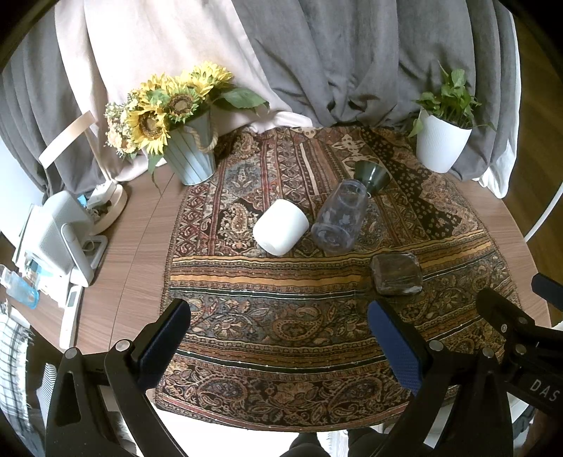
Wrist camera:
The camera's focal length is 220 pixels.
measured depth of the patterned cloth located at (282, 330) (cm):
27.3
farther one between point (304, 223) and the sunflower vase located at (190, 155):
sunflower vase located at (190, 155)
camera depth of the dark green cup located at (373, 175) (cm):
36.6
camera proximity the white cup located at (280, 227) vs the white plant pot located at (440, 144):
white cup
